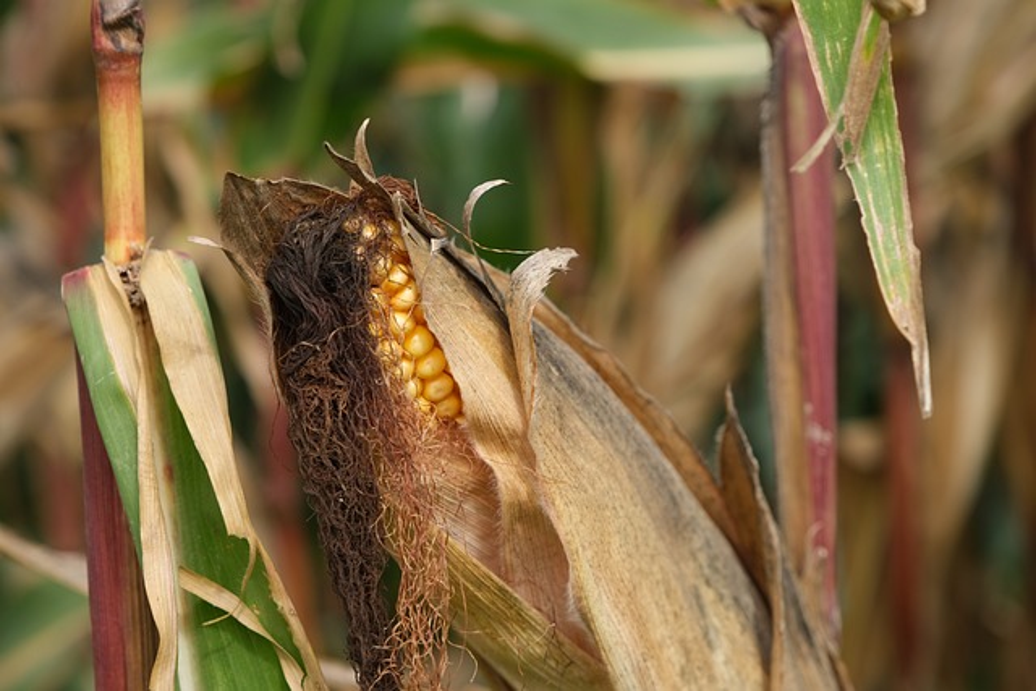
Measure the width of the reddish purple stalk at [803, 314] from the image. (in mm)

19 millimetres

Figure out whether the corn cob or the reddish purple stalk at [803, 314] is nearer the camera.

the corn cob

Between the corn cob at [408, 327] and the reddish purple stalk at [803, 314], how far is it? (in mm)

157 millimetres

